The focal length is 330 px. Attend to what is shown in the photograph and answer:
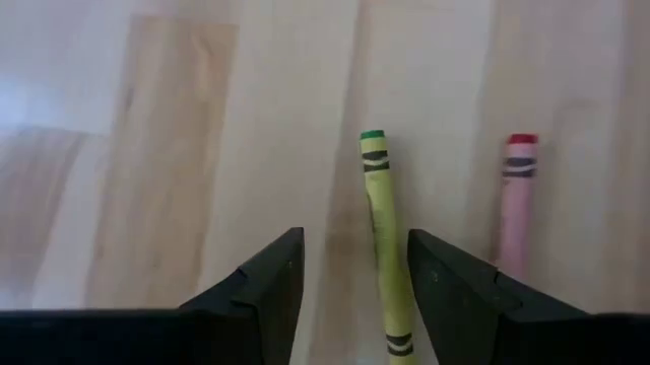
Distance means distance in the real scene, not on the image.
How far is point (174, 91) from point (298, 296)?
89mm

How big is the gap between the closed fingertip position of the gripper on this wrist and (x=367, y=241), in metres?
0.008

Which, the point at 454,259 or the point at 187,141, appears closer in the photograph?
the point at 454,259

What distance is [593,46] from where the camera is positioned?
111mm

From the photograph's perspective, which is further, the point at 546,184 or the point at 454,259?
the point at 546,184

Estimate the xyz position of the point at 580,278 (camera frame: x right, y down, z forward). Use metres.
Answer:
(0.085, 0.031, 0.110)

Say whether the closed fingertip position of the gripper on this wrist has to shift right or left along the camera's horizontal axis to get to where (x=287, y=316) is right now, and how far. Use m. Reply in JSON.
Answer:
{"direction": "left", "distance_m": 0.020}

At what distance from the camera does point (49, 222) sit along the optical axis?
0.416 ft

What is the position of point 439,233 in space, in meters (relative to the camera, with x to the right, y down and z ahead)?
(0.039, 0.017, 0.114)

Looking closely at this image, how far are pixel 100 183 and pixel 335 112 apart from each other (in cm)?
9.4

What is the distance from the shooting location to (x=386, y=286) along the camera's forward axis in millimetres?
109

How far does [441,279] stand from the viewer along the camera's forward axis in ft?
0.27

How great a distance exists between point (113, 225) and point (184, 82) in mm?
61

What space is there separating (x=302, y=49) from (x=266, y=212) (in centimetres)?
6.1

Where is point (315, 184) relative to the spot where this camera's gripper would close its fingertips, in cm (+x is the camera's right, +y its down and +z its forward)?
(-1.5, -2.0, 0.9)

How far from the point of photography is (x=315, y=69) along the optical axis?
0.391 feet

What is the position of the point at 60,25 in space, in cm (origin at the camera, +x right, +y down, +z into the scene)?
(-10.5, -6.3, 12.8)

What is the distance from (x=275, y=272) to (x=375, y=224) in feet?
0.15

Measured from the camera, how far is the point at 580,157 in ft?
0.36

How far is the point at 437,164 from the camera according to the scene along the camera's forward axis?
11.5cm

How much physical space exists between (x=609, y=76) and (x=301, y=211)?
0.12m

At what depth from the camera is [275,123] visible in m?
0.12

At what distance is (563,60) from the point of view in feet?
0.37

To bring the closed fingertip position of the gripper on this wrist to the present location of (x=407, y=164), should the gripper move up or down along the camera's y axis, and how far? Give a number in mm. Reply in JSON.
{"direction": "up", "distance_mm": 26}
